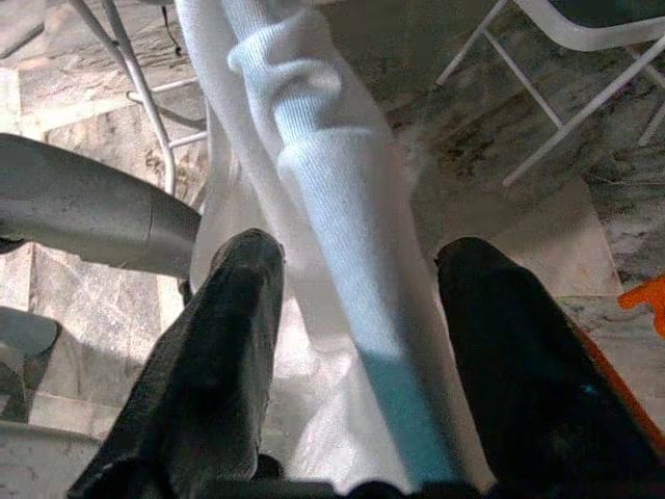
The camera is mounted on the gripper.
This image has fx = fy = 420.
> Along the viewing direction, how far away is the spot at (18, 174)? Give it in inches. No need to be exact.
13 in
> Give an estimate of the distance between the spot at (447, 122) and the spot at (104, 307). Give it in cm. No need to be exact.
100 cm
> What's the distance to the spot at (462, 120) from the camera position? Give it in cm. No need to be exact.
114 cm
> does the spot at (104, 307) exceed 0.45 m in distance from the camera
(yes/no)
yes
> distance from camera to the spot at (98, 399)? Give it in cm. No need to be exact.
88 cm
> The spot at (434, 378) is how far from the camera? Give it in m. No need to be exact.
0.08 m
